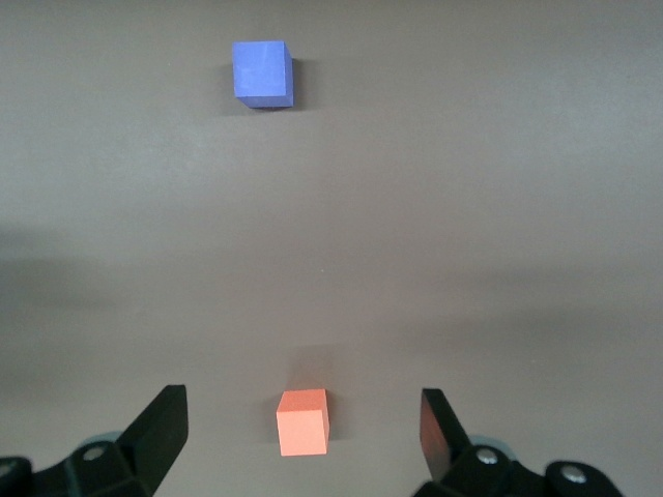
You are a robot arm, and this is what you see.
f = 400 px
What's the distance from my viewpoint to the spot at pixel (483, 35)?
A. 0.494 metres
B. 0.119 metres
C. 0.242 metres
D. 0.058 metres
A
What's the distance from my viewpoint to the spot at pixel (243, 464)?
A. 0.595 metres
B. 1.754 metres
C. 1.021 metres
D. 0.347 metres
A
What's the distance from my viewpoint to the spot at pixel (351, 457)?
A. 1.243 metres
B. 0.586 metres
B
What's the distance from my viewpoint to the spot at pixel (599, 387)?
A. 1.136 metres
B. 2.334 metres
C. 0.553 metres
C
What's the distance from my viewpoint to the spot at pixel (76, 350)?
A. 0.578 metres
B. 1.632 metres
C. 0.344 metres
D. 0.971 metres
A
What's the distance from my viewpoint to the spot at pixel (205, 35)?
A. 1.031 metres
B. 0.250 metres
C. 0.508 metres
C
